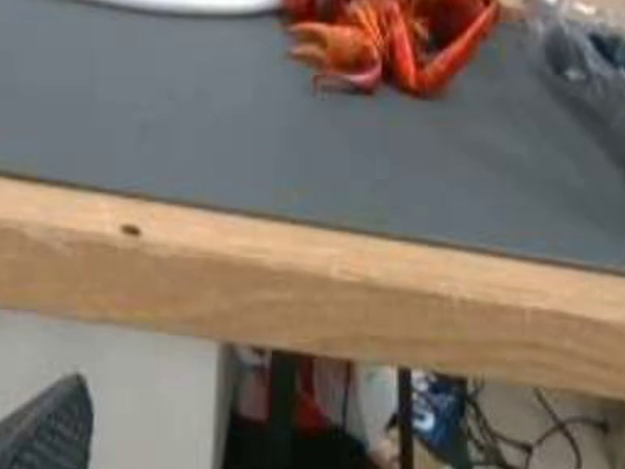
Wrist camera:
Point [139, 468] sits 109 centimetres from the camera.
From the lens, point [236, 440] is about 135 centimetres away.
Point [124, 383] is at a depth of 105 centimetres.
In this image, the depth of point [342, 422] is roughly 138 centimetres.
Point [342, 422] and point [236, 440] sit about 18 centimetres from each other.
